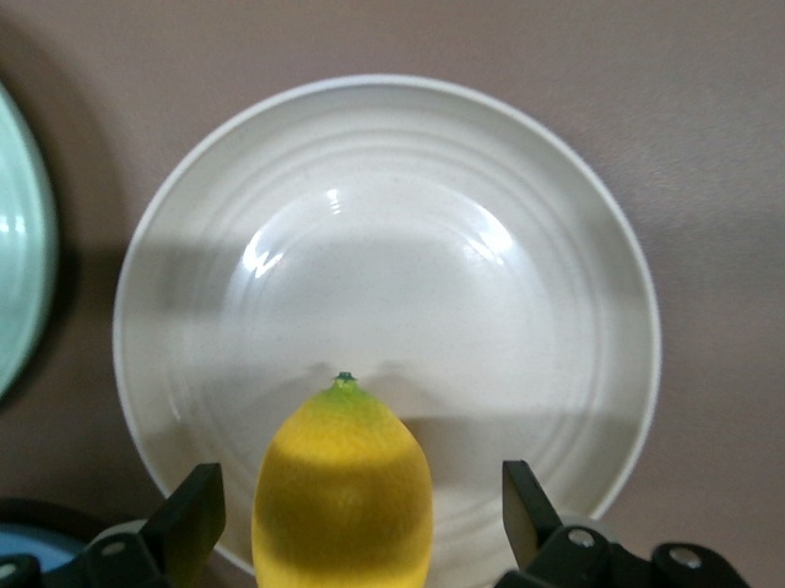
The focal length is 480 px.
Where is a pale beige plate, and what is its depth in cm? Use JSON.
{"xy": [405, 282], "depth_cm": 18.5}
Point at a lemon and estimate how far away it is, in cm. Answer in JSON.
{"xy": [345, 491], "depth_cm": 13.9}
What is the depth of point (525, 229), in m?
0.177
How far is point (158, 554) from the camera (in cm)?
11.1
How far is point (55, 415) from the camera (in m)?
0.207
